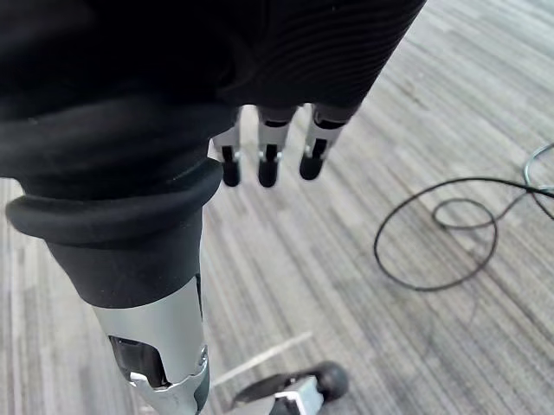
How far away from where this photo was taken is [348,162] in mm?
645

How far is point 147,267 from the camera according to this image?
0.063 meters

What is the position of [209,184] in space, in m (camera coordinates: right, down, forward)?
(-0.015, -0.008, 0.066)

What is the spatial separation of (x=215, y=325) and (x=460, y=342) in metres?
0.431

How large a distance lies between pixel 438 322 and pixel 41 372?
0.774m

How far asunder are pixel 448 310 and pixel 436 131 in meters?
0.424

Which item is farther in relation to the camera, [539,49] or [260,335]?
[539,49]

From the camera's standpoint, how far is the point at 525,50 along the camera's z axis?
71.1 centimetres

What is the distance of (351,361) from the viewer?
45.3cm

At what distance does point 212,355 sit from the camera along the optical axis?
490 mm

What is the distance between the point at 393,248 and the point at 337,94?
52.1 cm

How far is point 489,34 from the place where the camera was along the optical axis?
76.1 centimetres

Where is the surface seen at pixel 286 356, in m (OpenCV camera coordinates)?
(0.031, 0.251, 0.470)

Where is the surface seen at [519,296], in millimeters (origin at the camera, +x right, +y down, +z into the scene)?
(434, 138, 450)

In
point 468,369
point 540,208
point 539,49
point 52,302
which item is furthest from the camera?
point 539,49

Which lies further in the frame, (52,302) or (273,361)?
(52,302)

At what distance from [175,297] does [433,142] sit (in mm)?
725

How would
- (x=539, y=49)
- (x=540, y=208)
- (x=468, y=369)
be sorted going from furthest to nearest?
(x=539, y=49), (x=540, y=208), (x=468, y=369)

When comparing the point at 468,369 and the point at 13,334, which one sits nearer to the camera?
the point at 468,369

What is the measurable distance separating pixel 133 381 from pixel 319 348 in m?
0.456

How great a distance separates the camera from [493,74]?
2.269 ft

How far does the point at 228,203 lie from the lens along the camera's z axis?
2.123 feet

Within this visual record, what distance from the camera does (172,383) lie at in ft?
0.260
